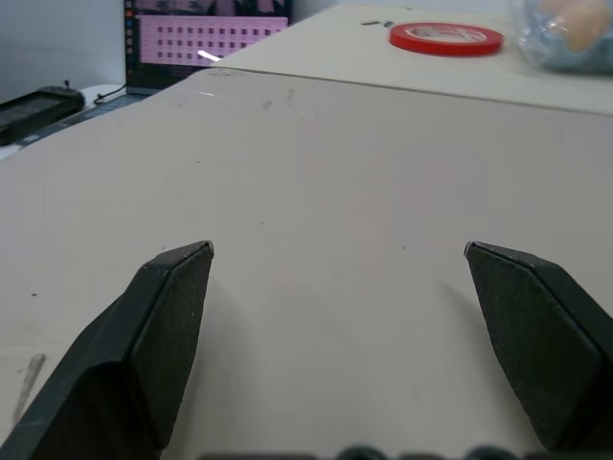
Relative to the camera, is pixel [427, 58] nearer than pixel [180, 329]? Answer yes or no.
no
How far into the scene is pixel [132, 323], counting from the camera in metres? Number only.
0.062
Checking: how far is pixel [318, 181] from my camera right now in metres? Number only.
0.177
